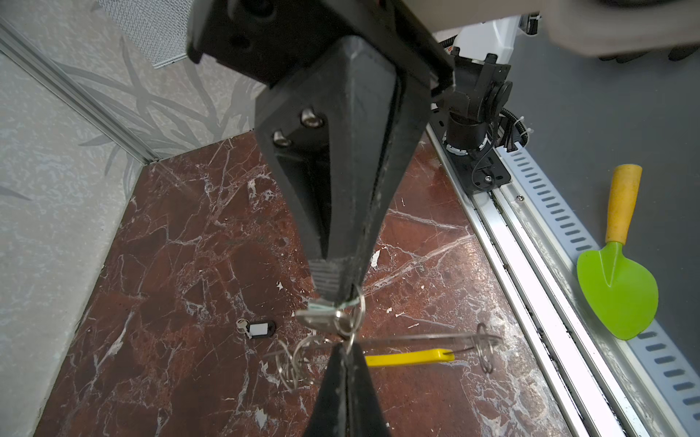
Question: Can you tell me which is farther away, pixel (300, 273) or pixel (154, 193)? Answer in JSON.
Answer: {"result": "pixel (154, 193)"}

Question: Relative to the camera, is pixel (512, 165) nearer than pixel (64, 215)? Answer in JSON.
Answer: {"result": true}

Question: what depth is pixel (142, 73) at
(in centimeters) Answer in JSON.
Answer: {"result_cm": 56.0}

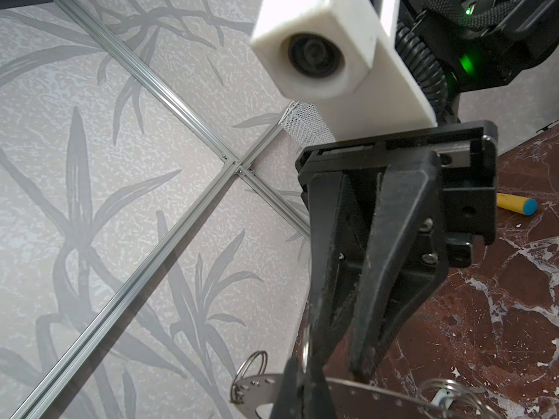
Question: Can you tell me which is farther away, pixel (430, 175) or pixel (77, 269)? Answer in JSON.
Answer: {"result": "pixel (77, 269)"}

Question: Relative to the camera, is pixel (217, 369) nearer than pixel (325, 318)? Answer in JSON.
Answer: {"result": false}

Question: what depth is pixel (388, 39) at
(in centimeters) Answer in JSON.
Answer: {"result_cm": 9.5}

